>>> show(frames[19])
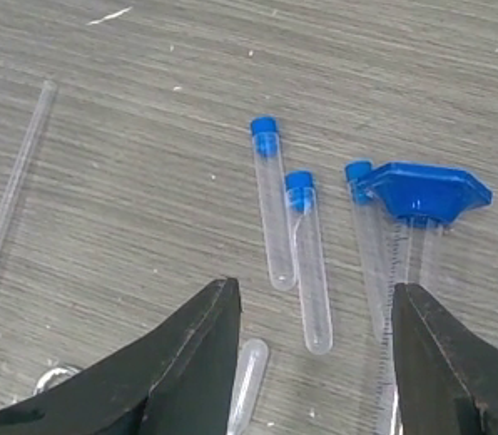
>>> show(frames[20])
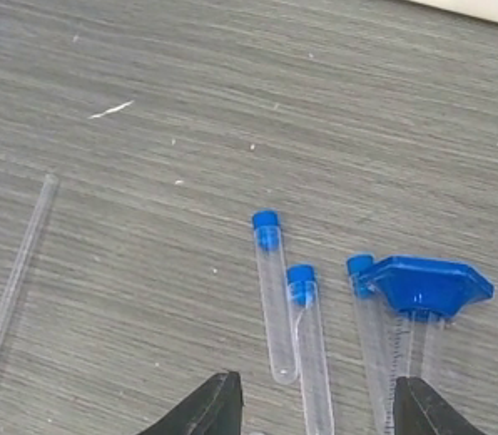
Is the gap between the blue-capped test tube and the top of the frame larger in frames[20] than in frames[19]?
yes

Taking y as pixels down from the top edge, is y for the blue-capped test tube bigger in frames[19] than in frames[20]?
no

